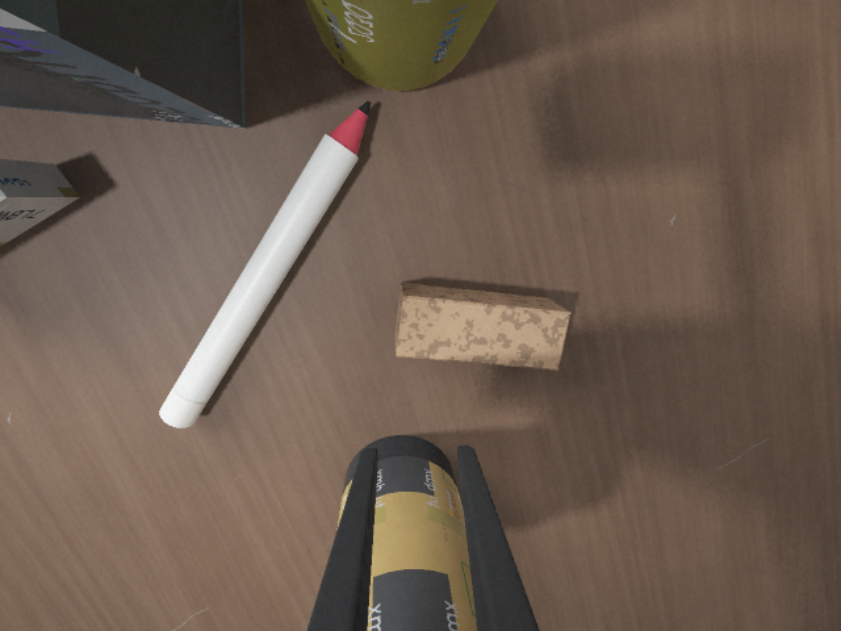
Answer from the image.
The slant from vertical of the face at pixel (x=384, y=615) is 0 deg.
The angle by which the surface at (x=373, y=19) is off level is 90 deg.
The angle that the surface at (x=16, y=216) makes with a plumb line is 0 deg.
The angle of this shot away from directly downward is 16 deg.
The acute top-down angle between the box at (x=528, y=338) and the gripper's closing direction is 8 deg.
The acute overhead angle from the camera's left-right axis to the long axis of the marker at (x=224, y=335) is 55 deg.
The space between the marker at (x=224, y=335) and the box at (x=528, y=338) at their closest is 35mm.
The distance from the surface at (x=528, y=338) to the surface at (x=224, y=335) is 102mm.
